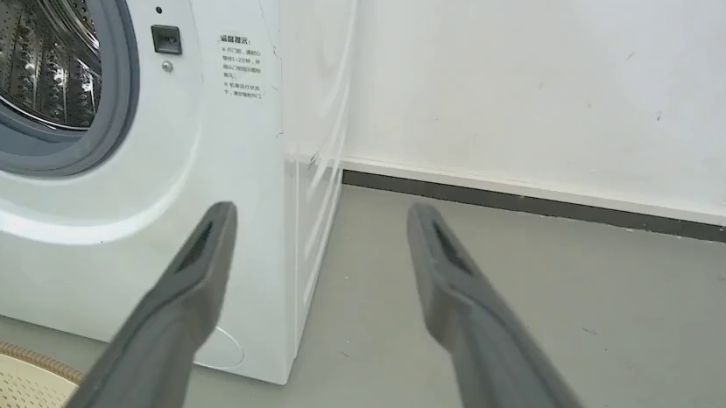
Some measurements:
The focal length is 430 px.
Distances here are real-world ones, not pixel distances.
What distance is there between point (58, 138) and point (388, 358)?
54.8 cm

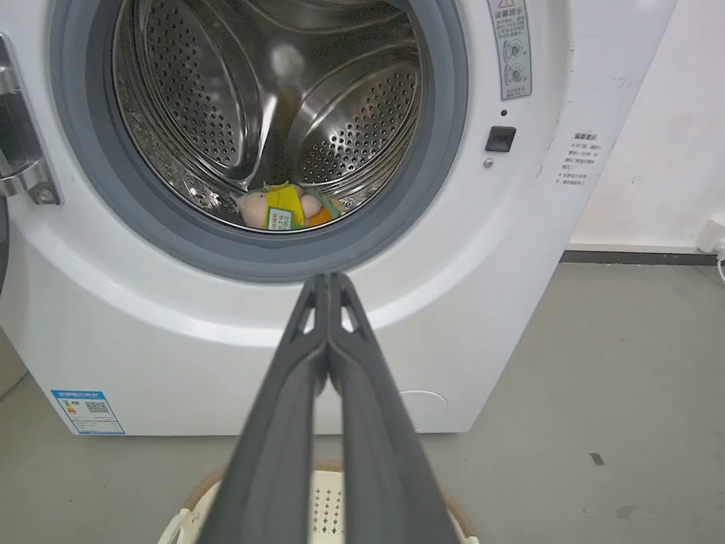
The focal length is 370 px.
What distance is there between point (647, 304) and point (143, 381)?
112.6 cm

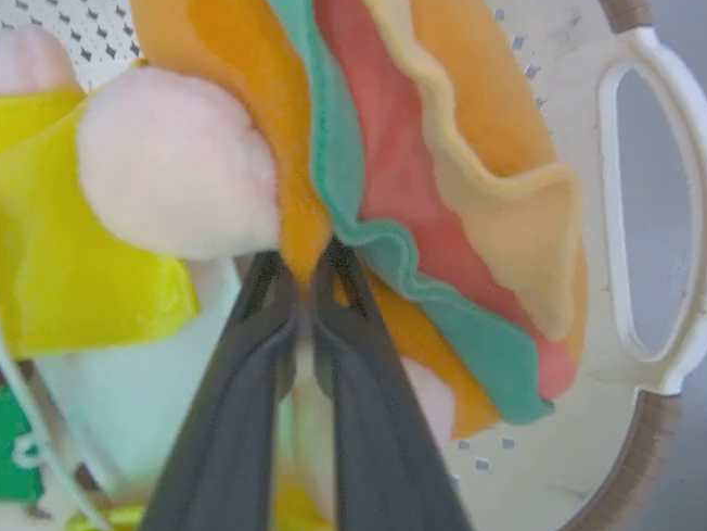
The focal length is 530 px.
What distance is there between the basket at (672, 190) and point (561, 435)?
22.8 cm

